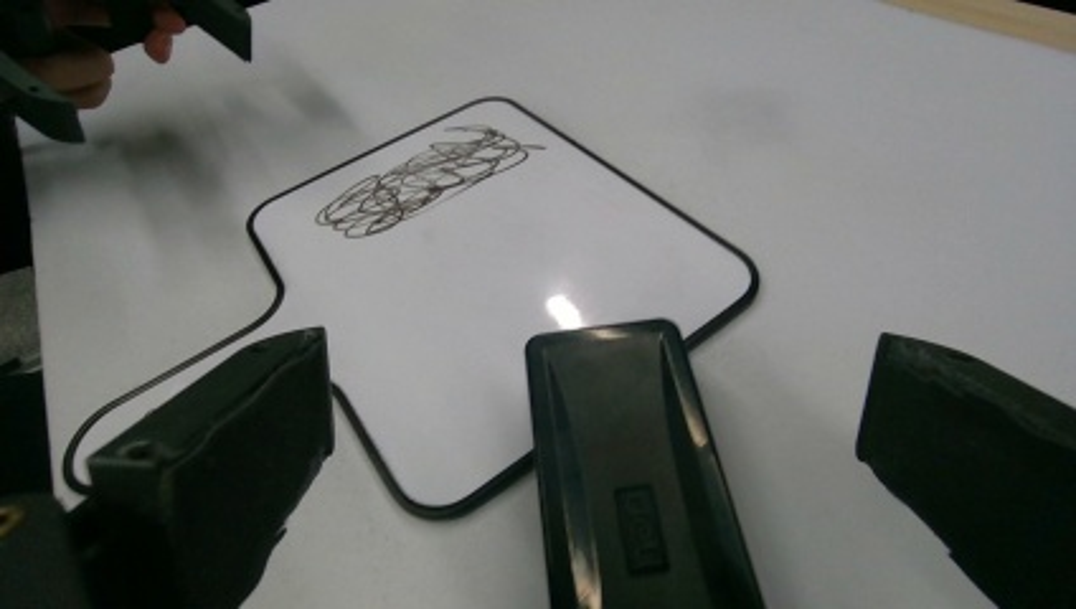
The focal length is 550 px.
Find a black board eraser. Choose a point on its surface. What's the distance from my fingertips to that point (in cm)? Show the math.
Where the fingertips would meet: at (580, 346), depth ≈ 11.2 cm
Black board eraser: at (643, 539), depth ≈ 13.1 cm
Forward = object depth − fingertip depth = 13.1 − 11.2 = 1.9 cm
Right of the fingertips ≈ 1.7 cm
Down from the fingertips ≈ 4.8 cm
Straight-line distance = √(forward² + right² + down²) = √(1.9² + 1.7² + 4.8²) = 5.4 cm
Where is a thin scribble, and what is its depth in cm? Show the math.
Pixel: (445, 171)
Opposite edges: (324, 225), (506, 135)
Size in pixels = √((506 − 324)² + (225 − 135)²) = 203 px
Physical size ≈ 10.5 cm
Distance from the camera = focal length × physical size ÷ size in pixels = 550 × 10.5 ÷ 203 = 28.4 cm
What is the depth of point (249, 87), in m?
0.381
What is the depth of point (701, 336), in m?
0.198
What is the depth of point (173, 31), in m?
0.287
